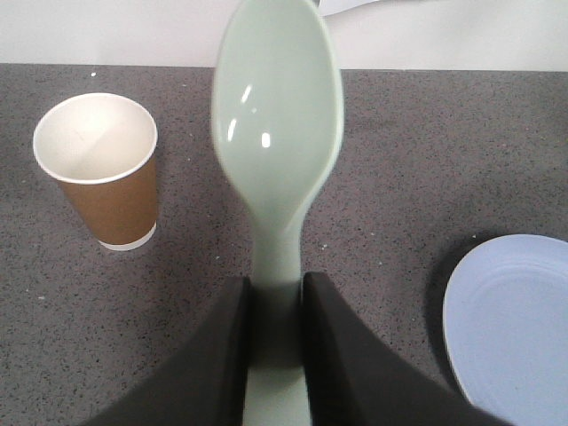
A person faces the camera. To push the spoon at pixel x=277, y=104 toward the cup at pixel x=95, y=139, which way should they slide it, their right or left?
Right
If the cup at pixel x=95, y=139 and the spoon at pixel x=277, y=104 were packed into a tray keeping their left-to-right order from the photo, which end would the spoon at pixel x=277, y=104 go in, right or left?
Right
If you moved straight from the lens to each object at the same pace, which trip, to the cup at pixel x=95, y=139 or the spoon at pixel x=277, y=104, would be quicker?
The spoon
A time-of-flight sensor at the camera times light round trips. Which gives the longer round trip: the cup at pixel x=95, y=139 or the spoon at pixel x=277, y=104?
The cup
